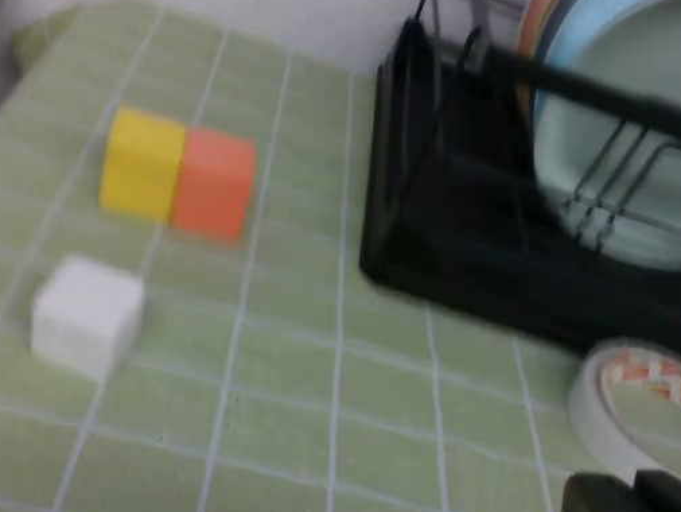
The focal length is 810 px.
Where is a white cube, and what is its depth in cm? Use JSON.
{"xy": [86, 317], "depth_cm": 32.4}
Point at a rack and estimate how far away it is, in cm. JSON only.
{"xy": [448, 249], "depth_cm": 43.5}
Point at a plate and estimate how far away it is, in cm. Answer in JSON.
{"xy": [648, 66], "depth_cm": 47.9}
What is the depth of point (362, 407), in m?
0.372
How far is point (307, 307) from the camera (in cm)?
41.6
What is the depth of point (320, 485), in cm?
33.0
